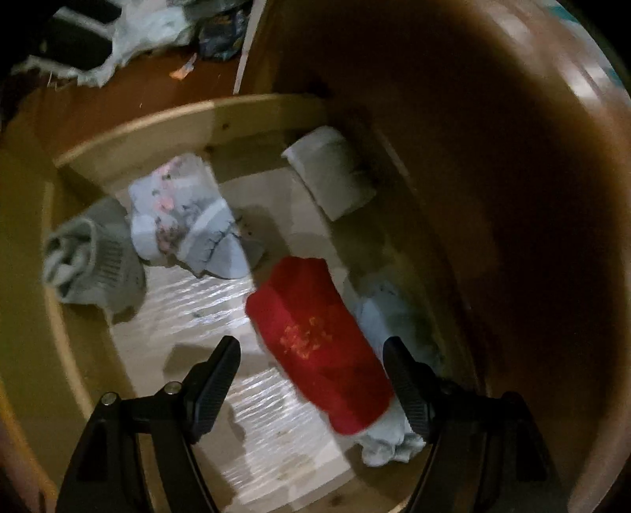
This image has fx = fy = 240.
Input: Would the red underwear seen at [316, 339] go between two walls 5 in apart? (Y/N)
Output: Y
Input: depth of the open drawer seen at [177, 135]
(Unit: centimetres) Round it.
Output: 16 cm
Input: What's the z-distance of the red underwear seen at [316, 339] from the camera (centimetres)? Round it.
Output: 17 cm
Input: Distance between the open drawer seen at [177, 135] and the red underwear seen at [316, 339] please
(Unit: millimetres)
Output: 200 mm
